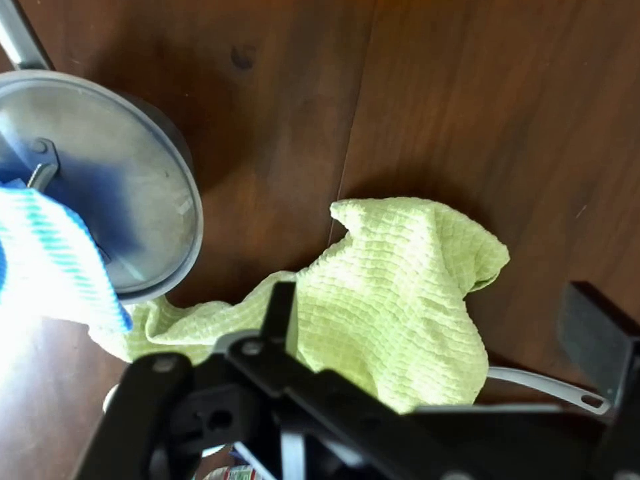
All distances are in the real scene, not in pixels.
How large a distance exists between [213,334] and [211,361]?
1.229ft

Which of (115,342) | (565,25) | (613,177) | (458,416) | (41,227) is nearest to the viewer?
(458,416)

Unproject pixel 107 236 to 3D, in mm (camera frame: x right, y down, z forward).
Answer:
(-167, -3, 392)

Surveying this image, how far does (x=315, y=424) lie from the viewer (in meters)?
0.087

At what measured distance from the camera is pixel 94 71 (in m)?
0.423

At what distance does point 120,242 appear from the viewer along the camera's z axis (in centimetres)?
39.5

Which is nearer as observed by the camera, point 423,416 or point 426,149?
point 423,416

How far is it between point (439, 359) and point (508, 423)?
0.350 metres

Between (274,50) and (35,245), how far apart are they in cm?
22.8

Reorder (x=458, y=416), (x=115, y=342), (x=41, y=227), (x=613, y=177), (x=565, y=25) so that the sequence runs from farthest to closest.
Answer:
(x=115, y=342) → (x=613, y=177) → (x=565, y=25) → (x=41, y=227) → (x=458, y=416)

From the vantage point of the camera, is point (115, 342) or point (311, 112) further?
point (115, 342)

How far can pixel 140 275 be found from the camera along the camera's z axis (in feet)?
1.349

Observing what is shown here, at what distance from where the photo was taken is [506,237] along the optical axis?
18.10 inches

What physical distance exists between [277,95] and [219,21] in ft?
0.231

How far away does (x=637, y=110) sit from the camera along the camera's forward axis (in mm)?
393

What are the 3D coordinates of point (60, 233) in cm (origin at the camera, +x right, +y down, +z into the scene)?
(-16.4, -0.4, 31.6)

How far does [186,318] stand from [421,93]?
0.305 m

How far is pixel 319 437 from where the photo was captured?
0.089m

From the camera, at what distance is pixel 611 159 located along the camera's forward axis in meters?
0.415

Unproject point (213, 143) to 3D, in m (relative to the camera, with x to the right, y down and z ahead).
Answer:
(-0.095, -0.086, 0.441)

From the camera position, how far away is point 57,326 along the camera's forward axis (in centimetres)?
55.9

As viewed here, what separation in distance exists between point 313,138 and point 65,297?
0.766 feet
